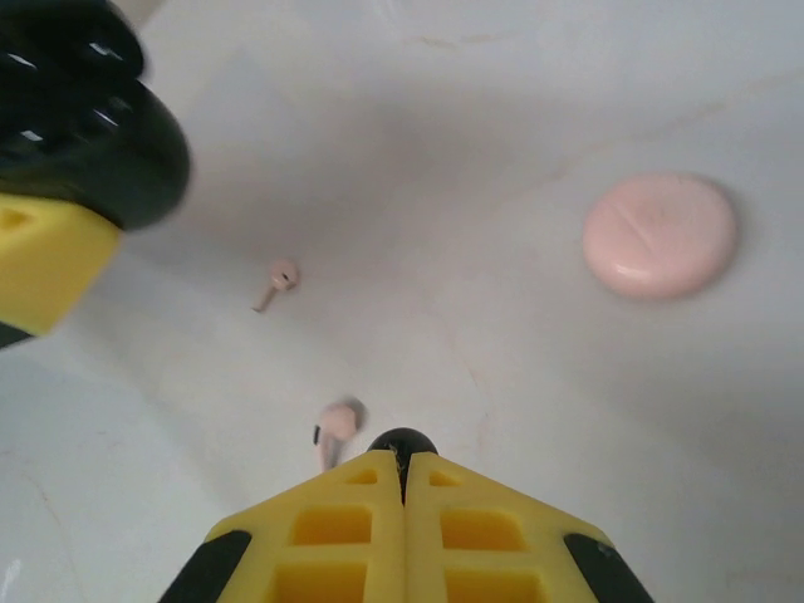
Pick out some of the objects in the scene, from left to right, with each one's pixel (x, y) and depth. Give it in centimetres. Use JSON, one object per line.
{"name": "pink wireless earbud", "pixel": [284, 274], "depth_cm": 26.2}
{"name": "pink wireless earbud", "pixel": [338, 422], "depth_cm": 20.8}

